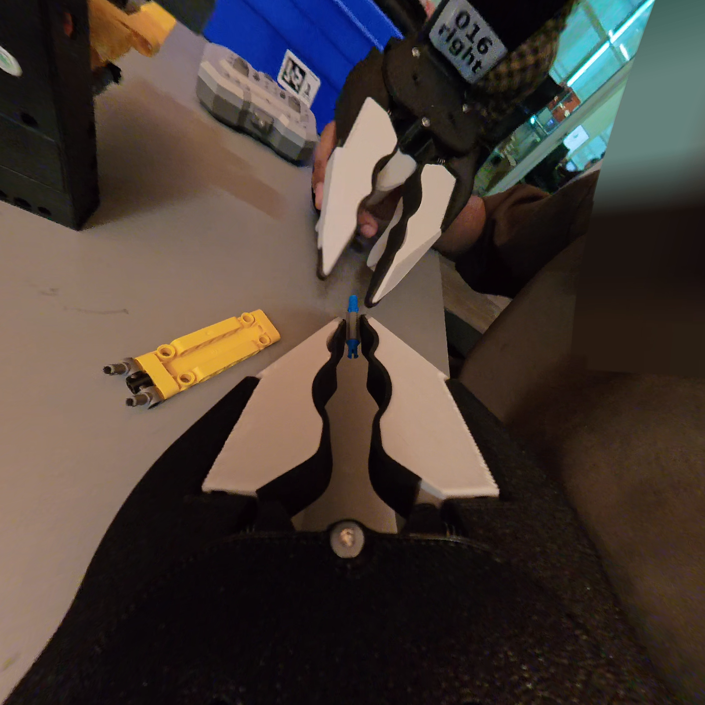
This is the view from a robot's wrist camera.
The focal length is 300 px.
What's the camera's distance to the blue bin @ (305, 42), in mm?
294 mm
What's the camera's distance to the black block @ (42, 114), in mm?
109 mm
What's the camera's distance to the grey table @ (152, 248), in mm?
171 mm
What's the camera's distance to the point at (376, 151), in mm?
157 mm
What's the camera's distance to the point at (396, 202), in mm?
221 mm
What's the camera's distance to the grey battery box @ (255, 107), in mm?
252 mm
